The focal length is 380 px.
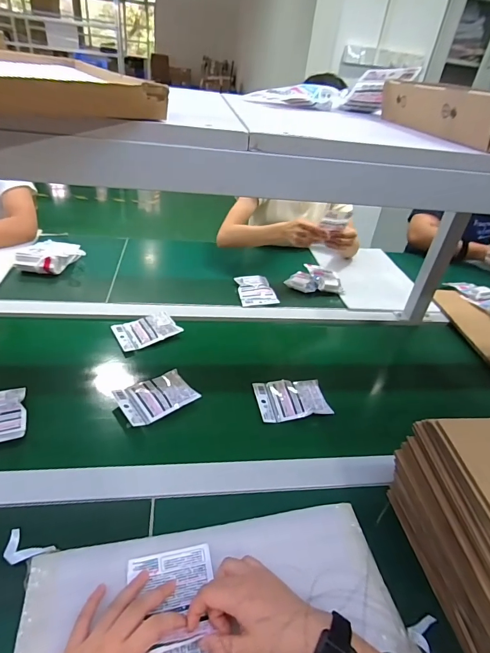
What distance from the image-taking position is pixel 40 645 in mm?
385

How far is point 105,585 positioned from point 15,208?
3.389 feet

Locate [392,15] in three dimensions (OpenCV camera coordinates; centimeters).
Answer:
(80.0, -168.7, 204.3)

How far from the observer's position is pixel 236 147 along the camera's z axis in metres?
0.34

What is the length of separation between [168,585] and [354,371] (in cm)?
74.6

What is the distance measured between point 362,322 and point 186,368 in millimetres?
461

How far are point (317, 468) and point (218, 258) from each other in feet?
2.89

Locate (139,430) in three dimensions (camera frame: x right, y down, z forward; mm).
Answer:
(-177, 176, 636)

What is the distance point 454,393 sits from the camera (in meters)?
0.83

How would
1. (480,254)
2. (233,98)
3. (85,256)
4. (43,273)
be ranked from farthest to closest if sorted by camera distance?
(480,254) → (85,256) → (43,273) → (233,98)

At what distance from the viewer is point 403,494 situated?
1.690 ft

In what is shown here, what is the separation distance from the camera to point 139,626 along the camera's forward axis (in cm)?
37.6

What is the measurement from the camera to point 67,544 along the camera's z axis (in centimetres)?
47.6

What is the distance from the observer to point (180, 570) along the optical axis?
17.69 inches

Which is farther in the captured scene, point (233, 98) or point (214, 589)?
point (233, 98)

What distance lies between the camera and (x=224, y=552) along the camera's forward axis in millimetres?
474

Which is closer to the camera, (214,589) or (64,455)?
(214,589)

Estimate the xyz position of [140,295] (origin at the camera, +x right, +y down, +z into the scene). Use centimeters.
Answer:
(-27.9, -8.4, 100.5)

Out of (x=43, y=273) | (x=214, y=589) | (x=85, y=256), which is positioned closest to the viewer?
(x=214, y=589)

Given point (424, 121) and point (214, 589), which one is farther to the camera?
point (424, 121)

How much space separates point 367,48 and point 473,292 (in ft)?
5.82

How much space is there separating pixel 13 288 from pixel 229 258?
66.7cm

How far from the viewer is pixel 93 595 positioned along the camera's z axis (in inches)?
16.24
